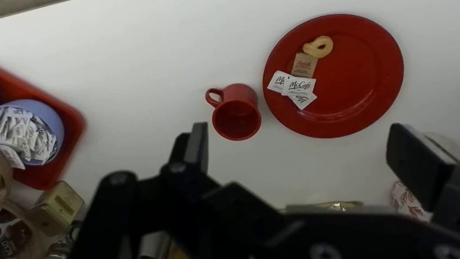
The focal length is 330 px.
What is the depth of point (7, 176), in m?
0.727
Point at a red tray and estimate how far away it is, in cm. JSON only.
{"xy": [76, 117], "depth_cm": 70.8}
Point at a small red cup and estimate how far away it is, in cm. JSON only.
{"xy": [236, 118], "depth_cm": 68.2}
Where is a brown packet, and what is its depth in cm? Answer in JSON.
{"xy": [304, 65], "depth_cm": 62.3}
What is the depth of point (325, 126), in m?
0.674
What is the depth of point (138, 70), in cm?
66.0
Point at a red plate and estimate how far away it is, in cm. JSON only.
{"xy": [357, 81], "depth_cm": 63.3}
